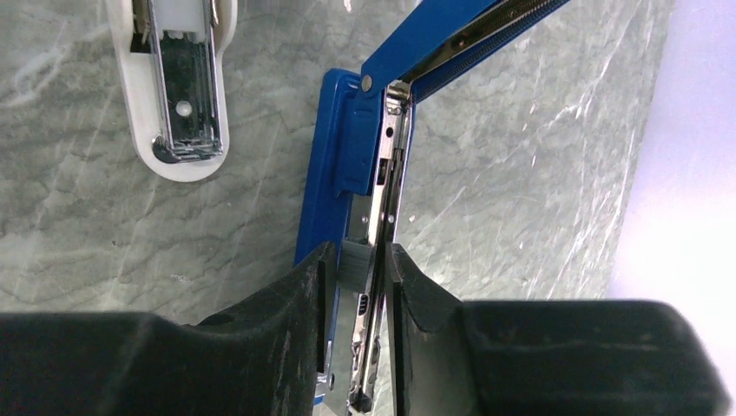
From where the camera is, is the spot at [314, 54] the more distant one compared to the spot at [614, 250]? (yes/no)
no

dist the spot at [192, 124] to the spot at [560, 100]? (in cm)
26.9

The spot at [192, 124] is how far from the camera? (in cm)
11.3

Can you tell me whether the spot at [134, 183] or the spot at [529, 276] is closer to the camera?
spot at [134, 183]

